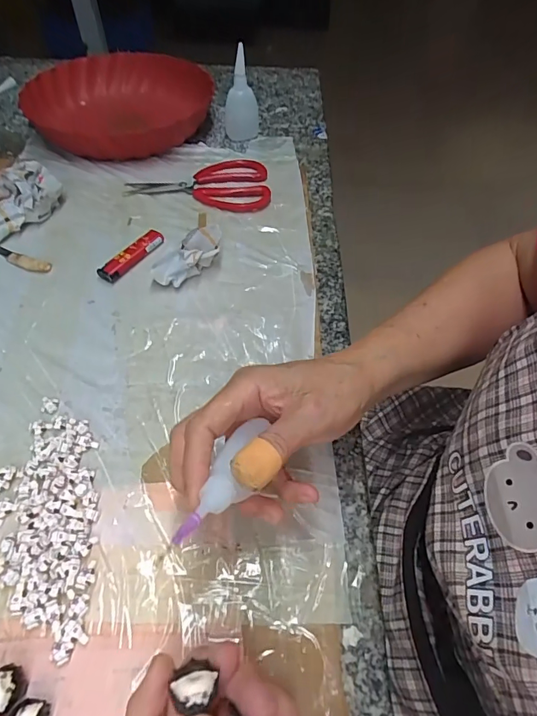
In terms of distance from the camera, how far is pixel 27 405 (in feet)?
1.116

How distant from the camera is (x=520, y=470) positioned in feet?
0.725

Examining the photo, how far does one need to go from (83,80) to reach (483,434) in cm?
73.7

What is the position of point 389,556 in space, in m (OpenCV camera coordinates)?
(0.097, 0.160, 0.353)

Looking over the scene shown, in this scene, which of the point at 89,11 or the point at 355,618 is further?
the point at 89,11

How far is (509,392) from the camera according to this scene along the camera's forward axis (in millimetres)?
244

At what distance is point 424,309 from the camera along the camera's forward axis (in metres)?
0.329

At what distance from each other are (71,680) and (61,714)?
14mm

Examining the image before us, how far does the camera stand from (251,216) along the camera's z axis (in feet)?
1.588

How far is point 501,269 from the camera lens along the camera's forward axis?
0.355 meters

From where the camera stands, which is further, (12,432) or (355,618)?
(12,432)

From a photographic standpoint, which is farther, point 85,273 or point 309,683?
point 85,273

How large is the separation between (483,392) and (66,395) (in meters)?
0.301

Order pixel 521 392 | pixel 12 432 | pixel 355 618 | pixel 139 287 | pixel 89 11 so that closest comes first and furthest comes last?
pixel 521 392
pixel 355 618
pixel 12 432
pixel 139 287
pixel 89 11

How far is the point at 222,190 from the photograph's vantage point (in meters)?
0.503

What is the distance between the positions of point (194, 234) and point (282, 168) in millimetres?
210

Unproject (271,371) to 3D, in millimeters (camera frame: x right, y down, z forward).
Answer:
(2, 8, 260)

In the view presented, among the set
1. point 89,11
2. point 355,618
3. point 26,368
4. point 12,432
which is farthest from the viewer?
point 89,11

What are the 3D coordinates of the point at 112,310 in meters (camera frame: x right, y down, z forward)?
(-0.144, -0.044, 0.399)

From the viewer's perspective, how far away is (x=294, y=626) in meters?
0.260

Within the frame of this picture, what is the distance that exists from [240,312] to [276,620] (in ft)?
0.800

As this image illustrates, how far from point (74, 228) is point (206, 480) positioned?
36.1 cm

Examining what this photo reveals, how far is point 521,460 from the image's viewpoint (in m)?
0.221
